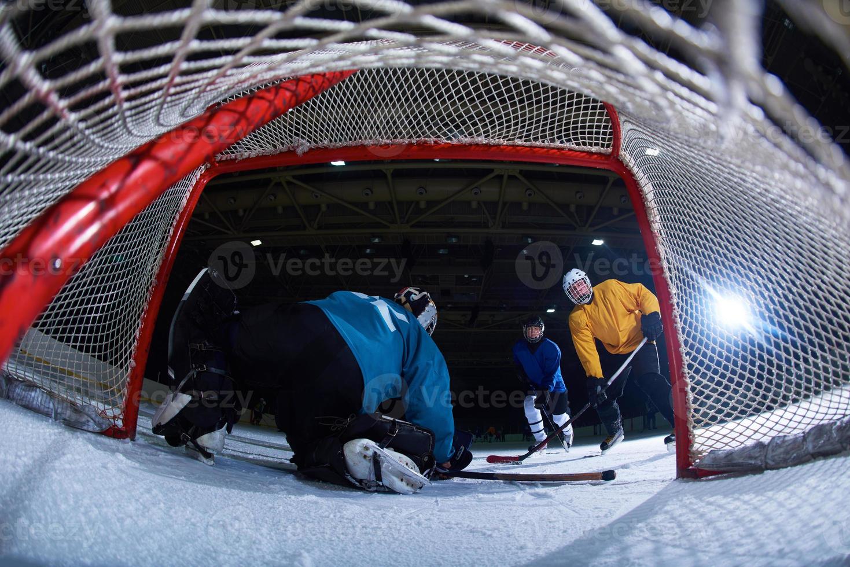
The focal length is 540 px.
Find the real distance, not the image one, between the goalie @ (319,382) and the player in yellow jersey @ (619,339).
a) 1.37 m b) 2.55 m c) 0.74 m
b
Find the real distance, not the image one, between the blue jersey @ (395,361) and the goalie skate @ (384,467).
a) 0.30 m b) 0.45 m
b
Find the real distance, not the image one, between the surface at (114,262) and the hockey stick @ (534,477).
a) 1.47 m b) 2.16 m
b
Find the real distance, not the image one, between the surface at (745,35) and the surface at (716,306).
a) 0.94 m b) 0.50 m c) 1.75 m
c
In terms of distance from the camera, by what margin does the hockey stick @ (534,477) exceed the goalie @ (319,382)?
a) 0.39 m b) 0.14 m c) 0.23 m
a
Estimate how far from the lens the goalie skate @ (384,467) is.
a) 1.14 m b) 0.68 m c) 1.92 m
c
